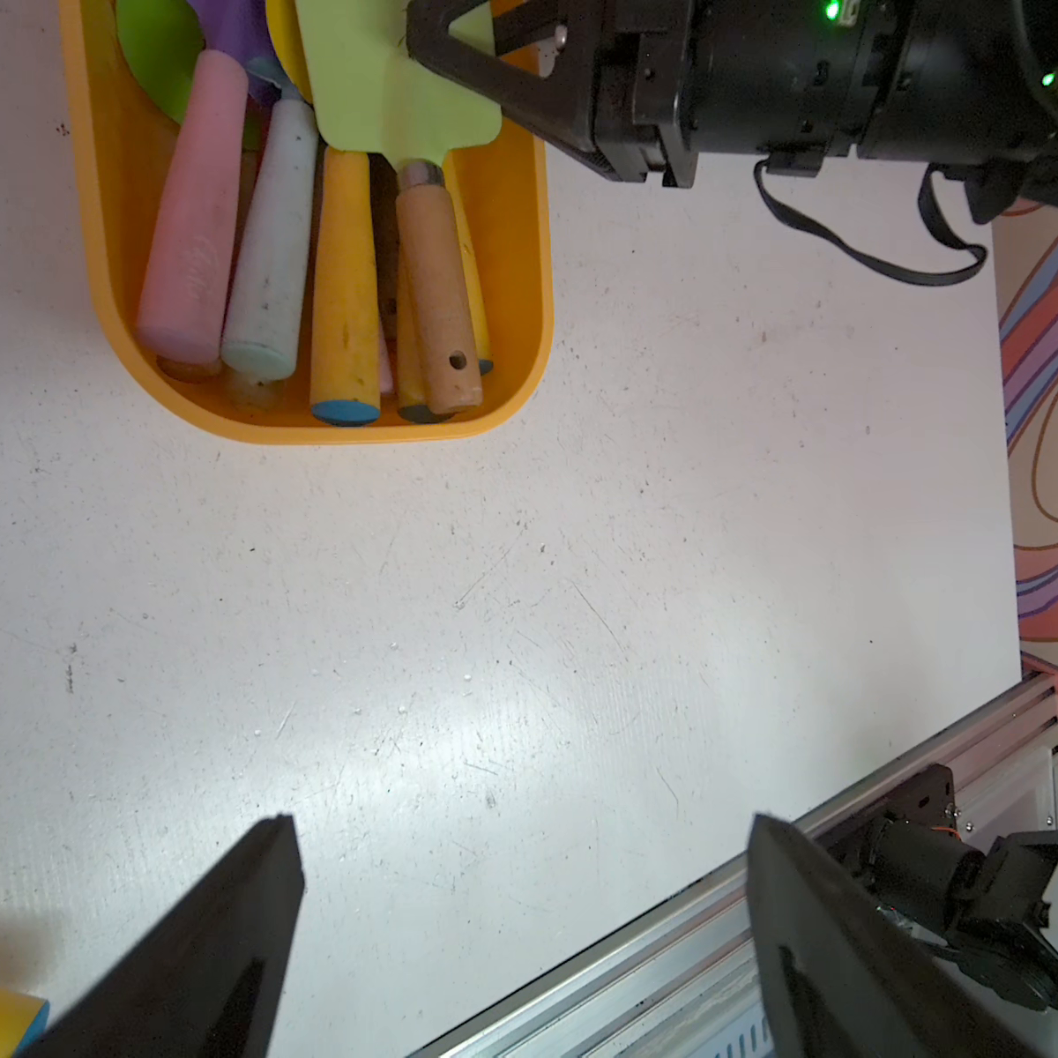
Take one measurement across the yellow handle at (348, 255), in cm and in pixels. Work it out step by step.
Real size ≈ 10.6 cm
Edges: (344, 425), (352, 153)
Size in pixels = √((352 − 344)² + (425 − 153)²) = 272 px
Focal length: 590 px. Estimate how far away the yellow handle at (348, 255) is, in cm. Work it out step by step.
Distance from the camera = focal length × real size / size in pixels = 590 × 10.6 / 272 = 23.0 cm
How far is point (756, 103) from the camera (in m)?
0.182
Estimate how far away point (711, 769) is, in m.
0.387
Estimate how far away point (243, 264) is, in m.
0.210
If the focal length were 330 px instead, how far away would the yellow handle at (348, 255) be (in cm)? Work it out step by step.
Distance from the camera = focal length × real size / size in pixels = 330 × 10.6 / 272 = 12.9 cm
